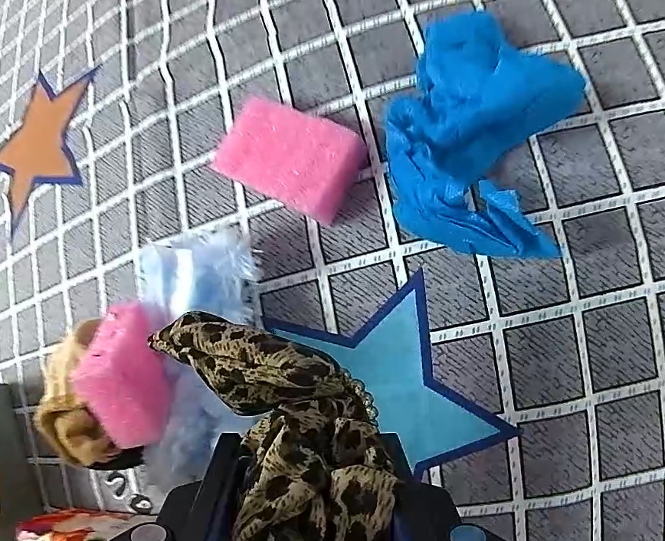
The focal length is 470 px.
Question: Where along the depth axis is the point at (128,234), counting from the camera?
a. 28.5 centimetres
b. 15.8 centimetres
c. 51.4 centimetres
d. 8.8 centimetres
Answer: a

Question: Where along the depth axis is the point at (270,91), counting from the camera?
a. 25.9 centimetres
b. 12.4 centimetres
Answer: a

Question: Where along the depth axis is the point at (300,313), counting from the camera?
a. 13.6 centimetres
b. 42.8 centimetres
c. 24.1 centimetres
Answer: c

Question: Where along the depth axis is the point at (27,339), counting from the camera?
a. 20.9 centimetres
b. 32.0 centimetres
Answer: b

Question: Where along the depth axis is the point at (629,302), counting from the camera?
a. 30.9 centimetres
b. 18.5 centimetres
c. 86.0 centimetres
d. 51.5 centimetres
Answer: b

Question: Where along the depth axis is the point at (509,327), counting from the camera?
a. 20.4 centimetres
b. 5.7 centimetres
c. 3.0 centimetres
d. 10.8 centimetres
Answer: a

